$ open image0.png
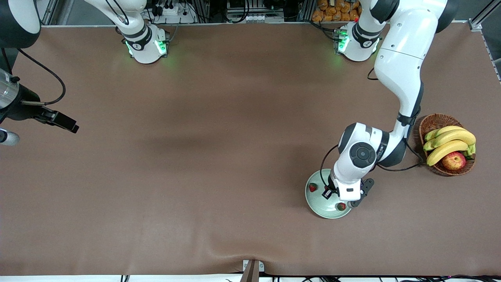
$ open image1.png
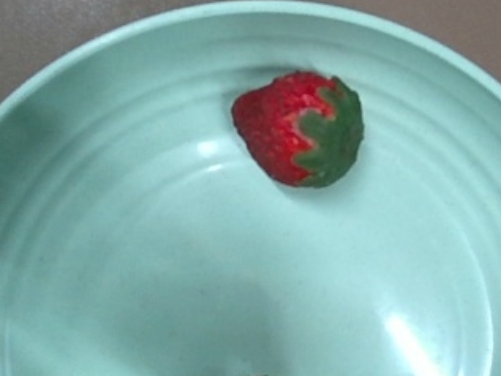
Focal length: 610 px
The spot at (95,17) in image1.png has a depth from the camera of 18.6 centimeters.
